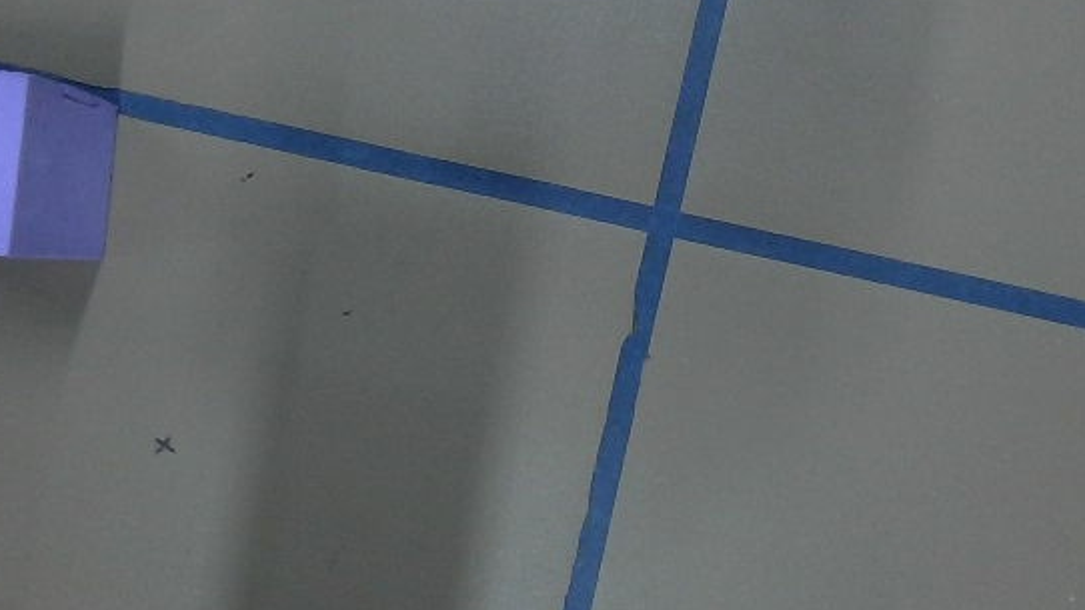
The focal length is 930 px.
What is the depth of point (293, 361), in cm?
35.0
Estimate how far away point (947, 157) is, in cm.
35.0
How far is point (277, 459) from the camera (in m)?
0.349
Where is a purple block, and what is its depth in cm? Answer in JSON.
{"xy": [9, 149], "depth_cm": 29.5}
